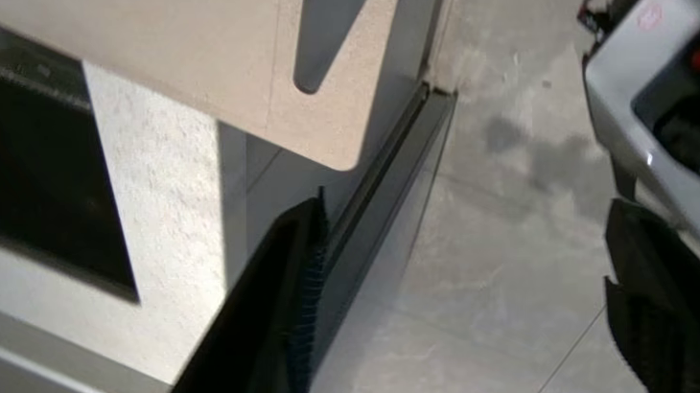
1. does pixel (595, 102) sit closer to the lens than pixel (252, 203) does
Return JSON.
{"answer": false}
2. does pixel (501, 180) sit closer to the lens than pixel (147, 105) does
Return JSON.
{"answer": false}
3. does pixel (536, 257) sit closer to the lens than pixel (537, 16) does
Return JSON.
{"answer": false}
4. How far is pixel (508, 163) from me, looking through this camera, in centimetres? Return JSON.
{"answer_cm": 136.0}
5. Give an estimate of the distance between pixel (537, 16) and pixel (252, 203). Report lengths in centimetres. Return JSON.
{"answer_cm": 79.8}
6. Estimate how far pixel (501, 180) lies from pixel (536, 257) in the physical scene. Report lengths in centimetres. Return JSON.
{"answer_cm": 24.7}
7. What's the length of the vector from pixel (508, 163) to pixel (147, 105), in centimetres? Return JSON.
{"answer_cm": 103.4}
